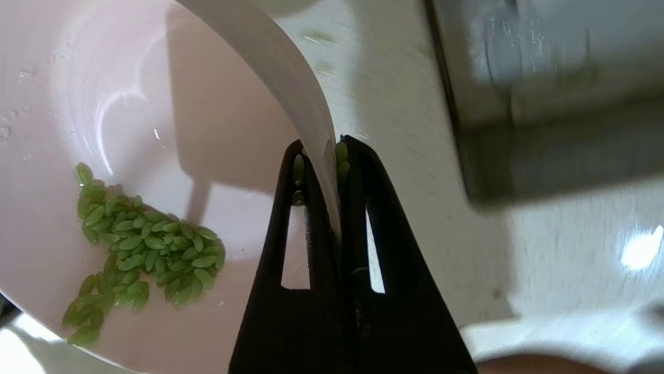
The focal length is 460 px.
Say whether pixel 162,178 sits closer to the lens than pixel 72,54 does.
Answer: No
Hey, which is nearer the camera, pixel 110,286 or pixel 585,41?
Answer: Pixel 110,286
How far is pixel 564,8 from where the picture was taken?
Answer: 33.1 centimetres
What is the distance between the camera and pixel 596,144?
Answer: 35.2 centimetres
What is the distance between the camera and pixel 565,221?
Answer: 37.3 centimetres
